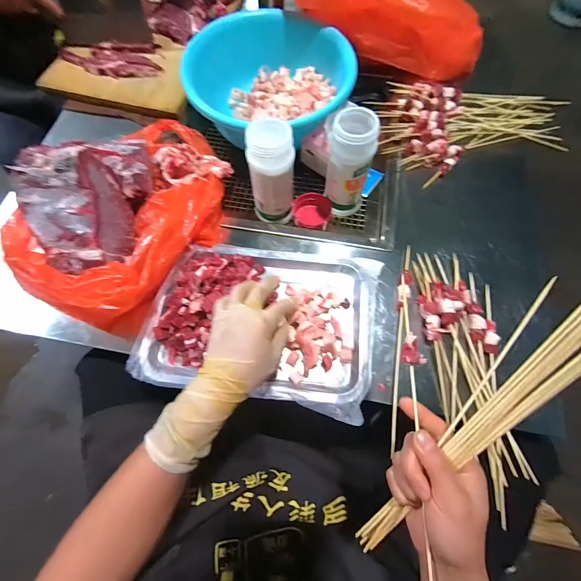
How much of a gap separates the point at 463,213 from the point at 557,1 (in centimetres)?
224.7

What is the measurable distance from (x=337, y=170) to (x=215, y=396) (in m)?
0.34

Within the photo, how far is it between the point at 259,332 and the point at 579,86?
1.78 meters

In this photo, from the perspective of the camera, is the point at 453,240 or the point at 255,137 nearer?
the point at 255,137

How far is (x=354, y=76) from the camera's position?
0.48 m

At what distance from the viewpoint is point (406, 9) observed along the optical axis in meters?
0.48

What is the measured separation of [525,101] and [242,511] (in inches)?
34.39

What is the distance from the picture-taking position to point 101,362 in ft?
1.49

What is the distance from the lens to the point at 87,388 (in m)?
0.44

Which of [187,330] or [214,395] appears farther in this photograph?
[187,330]

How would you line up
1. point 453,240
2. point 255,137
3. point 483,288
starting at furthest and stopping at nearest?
point 453,240 > point 483,288 > point 255,137

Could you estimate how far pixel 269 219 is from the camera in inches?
18.66

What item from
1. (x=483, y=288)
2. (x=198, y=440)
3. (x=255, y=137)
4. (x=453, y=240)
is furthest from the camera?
(x=453, y=240)

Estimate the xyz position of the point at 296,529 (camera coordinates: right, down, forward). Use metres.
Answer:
(0.007, 0.293, 0.350)

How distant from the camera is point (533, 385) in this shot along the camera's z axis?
0.20 meters

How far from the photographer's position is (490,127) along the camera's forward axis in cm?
52.0

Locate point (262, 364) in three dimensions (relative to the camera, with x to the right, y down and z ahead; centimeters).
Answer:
(-2.9, 7.6, 29.6)

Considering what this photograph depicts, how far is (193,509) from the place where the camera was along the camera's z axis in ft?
1.24

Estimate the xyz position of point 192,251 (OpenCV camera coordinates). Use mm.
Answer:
(-150, -60, 437)

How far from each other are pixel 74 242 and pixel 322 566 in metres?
0.50

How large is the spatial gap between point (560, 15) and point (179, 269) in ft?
8.66

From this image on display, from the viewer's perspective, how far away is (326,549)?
1.143 ft

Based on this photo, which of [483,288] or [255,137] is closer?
[255,137]
